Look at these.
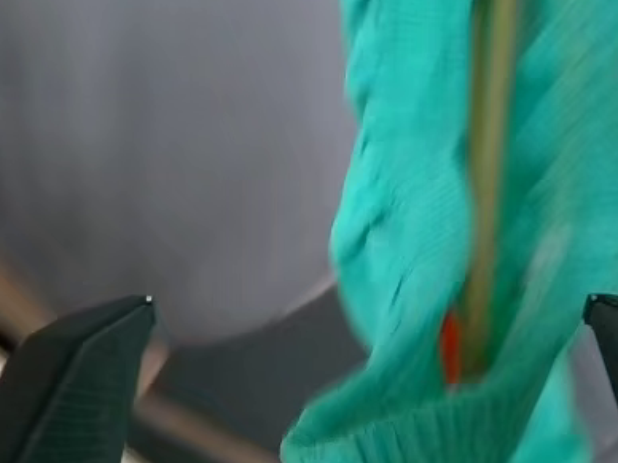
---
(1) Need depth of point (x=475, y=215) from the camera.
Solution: 12.5 cm
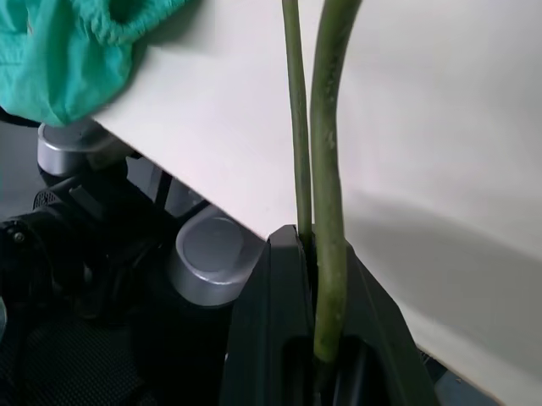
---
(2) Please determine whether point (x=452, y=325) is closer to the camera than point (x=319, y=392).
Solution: no
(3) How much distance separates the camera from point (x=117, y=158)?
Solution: 38.3 cm
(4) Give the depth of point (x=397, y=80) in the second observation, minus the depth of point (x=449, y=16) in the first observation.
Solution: -2.5 cm
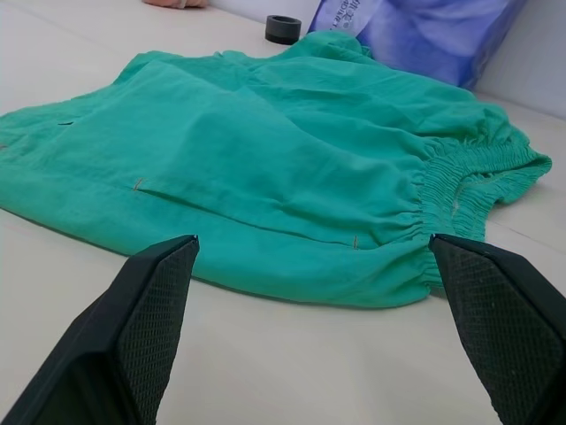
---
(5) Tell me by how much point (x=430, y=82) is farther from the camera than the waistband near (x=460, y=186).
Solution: 8.4 cm
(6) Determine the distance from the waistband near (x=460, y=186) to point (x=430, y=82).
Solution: 14.0 cm
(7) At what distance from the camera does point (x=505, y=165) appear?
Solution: 29.9 cm
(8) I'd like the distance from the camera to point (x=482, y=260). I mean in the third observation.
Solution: 7.7 cm
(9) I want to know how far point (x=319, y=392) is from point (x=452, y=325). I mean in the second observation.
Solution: 7.6 cm
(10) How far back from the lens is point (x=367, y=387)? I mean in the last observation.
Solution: 13.4 cm
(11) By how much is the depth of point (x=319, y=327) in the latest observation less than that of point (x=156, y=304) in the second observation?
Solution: 14.5 cm
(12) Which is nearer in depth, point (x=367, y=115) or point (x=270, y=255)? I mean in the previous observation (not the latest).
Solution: point (x=270, y=255)
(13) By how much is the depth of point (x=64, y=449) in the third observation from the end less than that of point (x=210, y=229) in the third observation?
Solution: 11.7 cm
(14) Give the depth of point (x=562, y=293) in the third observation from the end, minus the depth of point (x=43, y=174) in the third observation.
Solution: -9.5 cm
